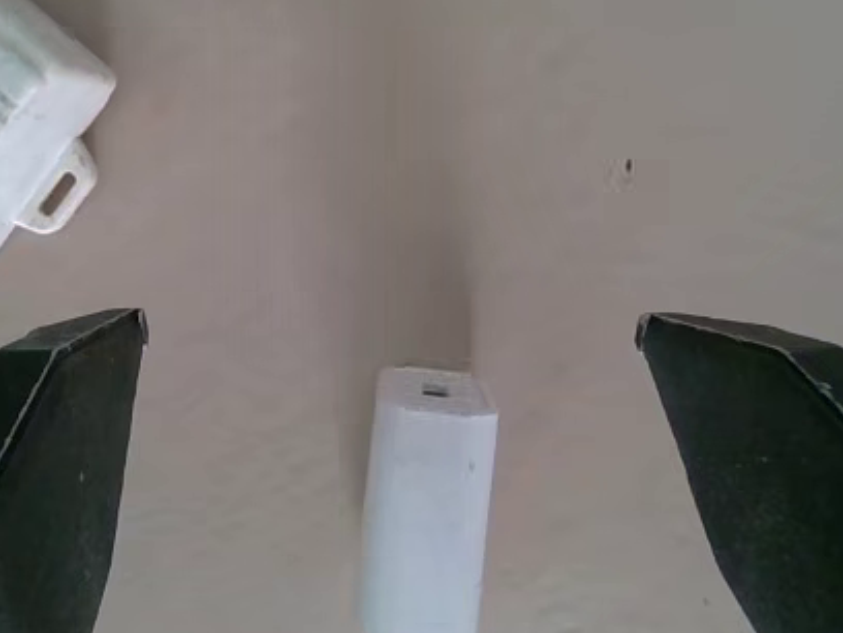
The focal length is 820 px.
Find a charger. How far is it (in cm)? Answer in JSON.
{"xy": [426, 507], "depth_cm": 14.3}
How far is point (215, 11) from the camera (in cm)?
18.1
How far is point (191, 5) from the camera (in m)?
0.18
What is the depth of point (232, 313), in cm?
18.7
